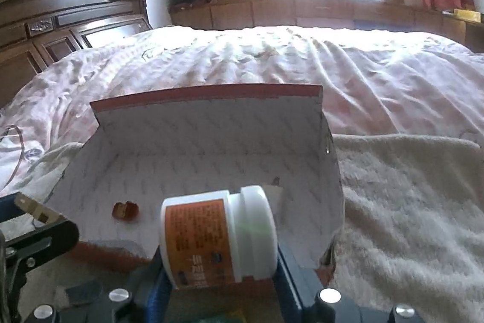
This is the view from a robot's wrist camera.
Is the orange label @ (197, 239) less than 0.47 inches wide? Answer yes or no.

No

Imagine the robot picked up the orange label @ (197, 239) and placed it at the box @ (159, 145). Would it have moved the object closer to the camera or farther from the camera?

farther

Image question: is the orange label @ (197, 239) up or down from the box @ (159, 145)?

down

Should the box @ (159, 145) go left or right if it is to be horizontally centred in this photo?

right

